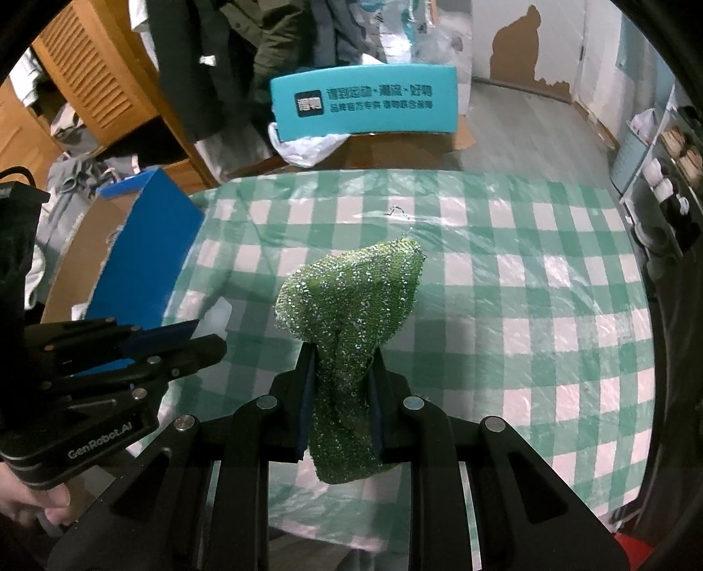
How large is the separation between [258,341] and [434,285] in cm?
18.8

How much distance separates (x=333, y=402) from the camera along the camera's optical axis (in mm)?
109

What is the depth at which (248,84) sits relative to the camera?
46.7 centimetres

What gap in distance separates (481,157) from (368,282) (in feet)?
3.163

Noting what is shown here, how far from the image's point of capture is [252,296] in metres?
0.289

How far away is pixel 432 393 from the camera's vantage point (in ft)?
0.713

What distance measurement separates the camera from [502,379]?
0.207m

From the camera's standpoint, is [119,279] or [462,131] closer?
[119,279]

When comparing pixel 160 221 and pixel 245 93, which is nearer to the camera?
pixel 160 221

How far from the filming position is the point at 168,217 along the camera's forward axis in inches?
11.26

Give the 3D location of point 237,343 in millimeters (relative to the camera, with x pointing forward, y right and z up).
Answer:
(268, -108, -63)

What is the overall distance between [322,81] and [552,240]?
44.1 centimetres

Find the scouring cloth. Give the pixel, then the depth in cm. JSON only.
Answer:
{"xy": [352, 303], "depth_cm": 10.8}

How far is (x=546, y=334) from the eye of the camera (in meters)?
0.210

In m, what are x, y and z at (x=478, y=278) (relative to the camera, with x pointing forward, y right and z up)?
(0.252, 0.141, 0.006)

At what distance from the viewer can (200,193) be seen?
381 mm

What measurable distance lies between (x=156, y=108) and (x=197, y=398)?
2.688ft

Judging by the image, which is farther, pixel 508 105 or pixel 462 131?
pixel 508 105
